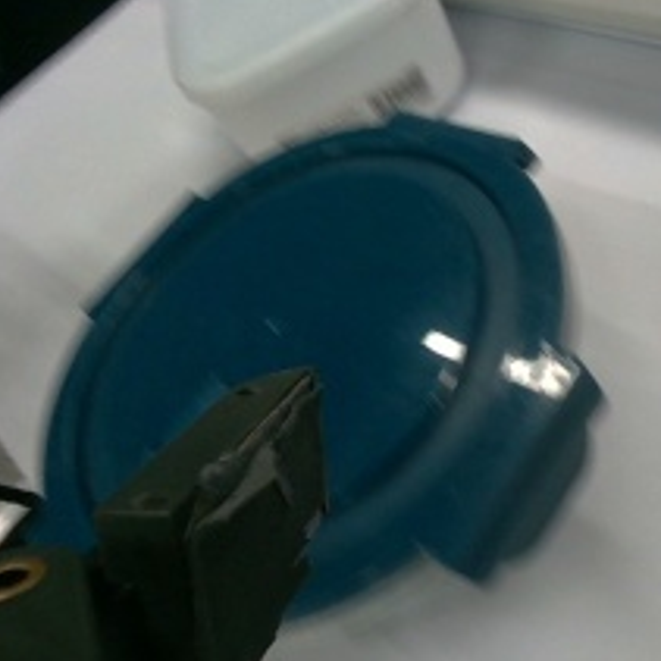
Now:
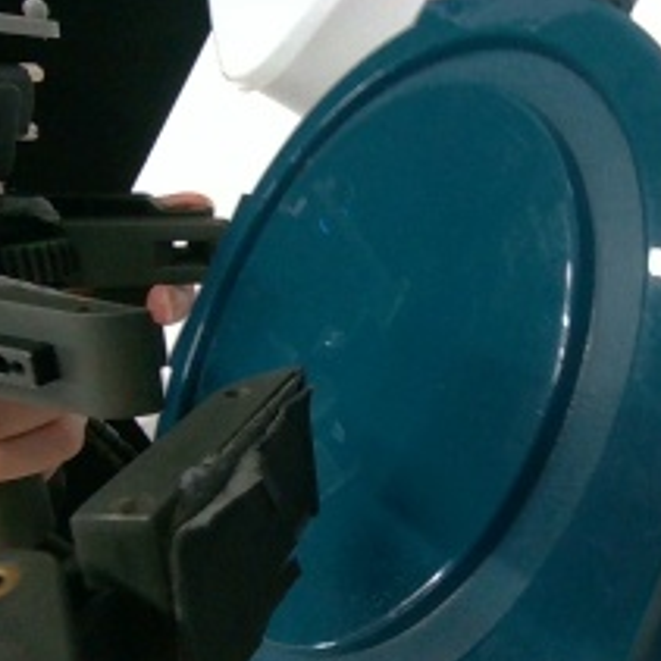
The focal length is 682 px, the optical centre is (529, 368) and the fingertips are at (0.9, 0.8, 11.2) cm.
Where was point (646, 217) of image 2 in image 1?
[523, 305]
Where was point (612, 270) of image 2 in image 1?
[495, 329]
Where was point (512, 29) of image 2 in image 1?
[458, 159]
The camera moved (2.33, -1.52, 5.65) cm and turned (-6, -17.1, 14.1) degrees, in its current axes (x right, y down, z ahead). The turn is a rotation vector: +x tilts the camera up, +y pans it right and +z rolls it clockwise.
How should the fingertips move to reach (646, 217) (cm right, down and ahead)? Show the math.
Match in image 1: (523, 305)
Lens distortion: small
With the camera's turn undone = (523, 305) rotated by (6, 17.1, -14.1) degrees = (706, 206)
Disparity in x = 706 - 646 = 60 px
Pixels from centre = 706 - 529 = 177 px
Depth = (focal length · move right - pixels from centre · move ahead) / disparity = (682 · 2.33 - 177 · 5.65) / 60 = (1589.06 - 1000.05) / 60 = 589.01 / 60 = 9.8 cm
Right of the camera = (x - centre x) · depth / focal length = (646 - 529) · 9.8 / 682 = 1.7 cm
Down from the camera = (y - centre y) · depth / focal length = (217 - 368) · 9.8 / 682 = -2.2 cm
Offset = (right, down, depth) - fingertips = (1.7, -2.2, 9.8) - (0.9, 0.8, 11.2) = (0.8, -3.0, -1.4) cm
Would the fingertips close on that exact spot? no
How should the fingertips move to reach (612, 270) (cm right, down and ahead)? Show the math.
Match in image 1: (495, 329)
Lens distortion: small
With the camera's turn undone = (495, 329) rotated by (6, 17.1, -14.1) degrees = (683, 239)
Disparity in x = 683 - 612 = 71 px
Pixels from centre = 683 - 529 = 154 px
Depth = (focal length · move right - pixels from centre · move ahead) / disparity = (682 · 2.33 - 154 · 5.65) / 71 = (1589.06 - 870.1) / 71 = 718.96 / 71 = 10.1 cm
Right of the camera = (x - centre x) · depth / focal length = (612 - 529) · 10.1 / 682 = 1.2 cm
Down from the camera = (y - centre y) · depth / focal length = (270 - 368) · 10.1 / 682 = -1.5 cm
Offset = (right, down, depth) - fingertips = (1.2, -1.5, 10.1) - (0.9, 0.8, 11.2) = (0.3, -2.3, -1.1) cm
Would the fingertips close on that exact spot? no
